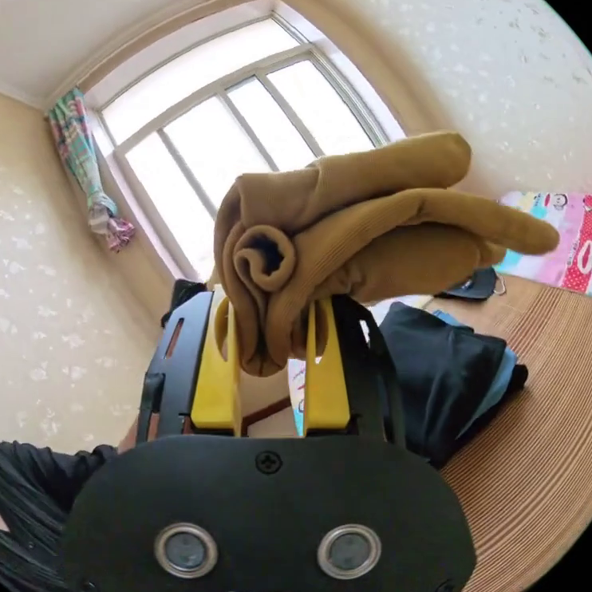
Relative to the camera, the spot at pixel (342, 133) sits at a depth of 141.6 cm.
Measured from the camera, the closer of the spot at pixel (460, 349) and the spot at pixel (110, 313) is the spot at pixel (460, 349).
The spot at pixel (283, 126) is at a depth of 134.4 cm.
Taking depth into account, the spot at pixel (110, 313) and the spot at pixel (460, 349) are 157.3 cm apart.
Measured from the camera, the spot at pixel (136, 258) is 127.1 cm away.
